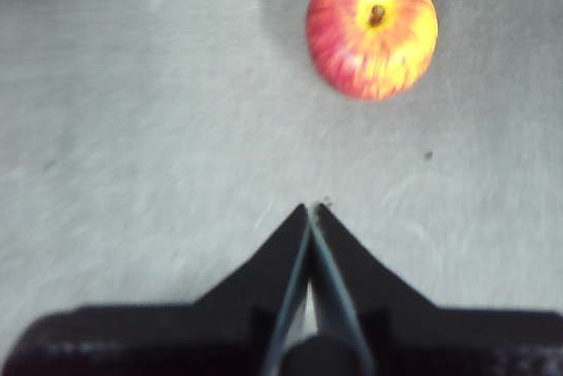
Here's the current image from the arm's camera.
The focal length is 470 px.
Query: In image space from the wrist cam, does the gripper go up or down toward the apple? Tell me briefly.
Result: Head up to aim at the apple.
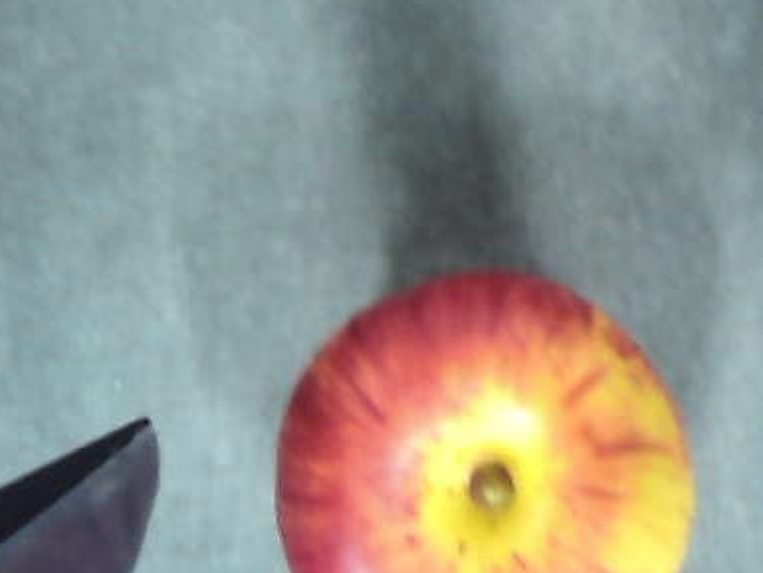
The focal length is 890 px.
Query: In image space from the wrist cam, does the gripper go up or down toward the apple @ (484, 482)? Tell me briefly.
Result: Head down to aim at the apple @ (484, 482).
